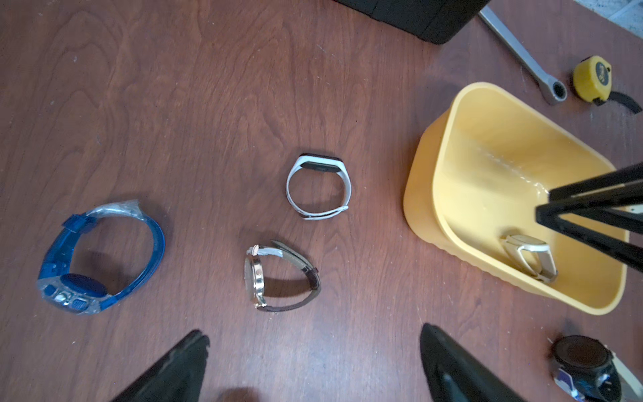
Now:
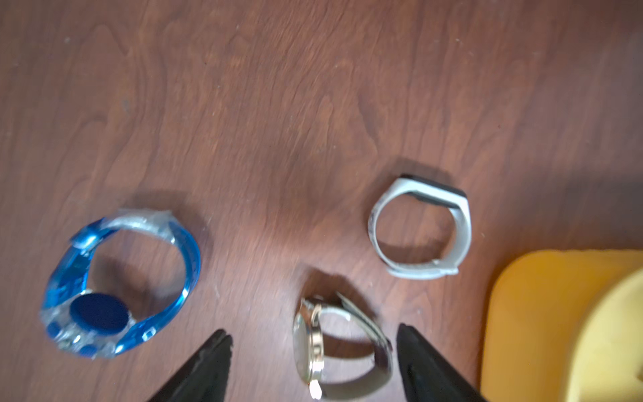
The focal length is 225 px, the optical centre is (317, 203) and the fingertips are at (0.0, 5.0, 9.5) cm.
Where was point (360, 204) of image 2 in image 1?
[279, 180]
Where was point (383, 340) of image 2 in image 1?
[311, 267]
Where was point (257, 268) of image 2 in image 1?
[210, 237]
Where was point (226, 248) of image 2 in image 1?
[184, 227]
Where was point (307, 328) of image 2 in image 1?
[251, 262]
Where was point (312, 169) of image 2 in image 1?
[241, 162]
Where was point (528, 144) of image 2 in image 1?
[377, 128]
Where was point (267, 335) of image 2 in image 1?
[225, 289]
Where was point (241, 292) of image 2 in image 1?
[200, 258]
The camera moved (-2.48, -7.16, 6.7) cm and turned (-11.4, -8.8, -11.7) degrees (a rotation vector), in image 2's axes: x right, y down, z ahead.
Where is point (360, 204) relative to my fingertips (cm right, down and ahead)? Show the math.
Match in image 1: (279, 180)
Lens distortion: small
Without the rotation = (279, 180) rotated by (11.4, 8.8, 11.7) degrees = (323, 130)
Disparity in y = 130 - 204 = -74 px
Pixels from centre = 130 - 203 = -73 px
Depth = (focal length · move down - pixels from centre · move ahead) / disparity = (225 · (-7.16) - (-73) · 6.7) / (-74) = (-1611 - (-489.1)) / (-74) = -1121.9 / (-74) = 15.2 cm
Right of the camera = (x - centre x) · depth / focal length = (360 - 317) · 15.2 / 225 = 2.9 cm
Down from the camera = (y - centre y) · depth / focal length = (204 - 203) · 15.2 / 225 = 0.1 cm
From the fingertips = (right, down, depth) - fingertips = (2.9, 0.1, 15.2) - (0.0, 5.0, 9.5) = (2.9, -4.9, 5.7) cm
Between the fingers? no
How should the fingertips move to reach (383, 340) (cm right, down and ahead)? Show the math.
Match in image 1: (311, 267)
Lens distortion: small
Without the rotation = (311, 267) rotated by (11.4, 8.8, 11.7) degrees = (337, 222)
Disparity in y = 222 - 340 = -118 px
Pixels from centre = 222 - 203 = 19 px
Depth = (focal length · move down - pixels from centre · move ahead) / disparity = (225 · (-7.16) - 19 · 6.7) / (-118) = (-1611 - 127.3) / (-118) = -1738.3 / (-118) = 14.7 cm
Right of the camera ≈ 4.3 cm
Down from the camera ≈ 8.4 cm
From the fingertips = (right, down, depth) - fingertips = (4.3, 8.4, 14.7) - (0.0, 5.0, 9.5) = (4.3, 3.4, 5.2) cm
Between the fingers? no
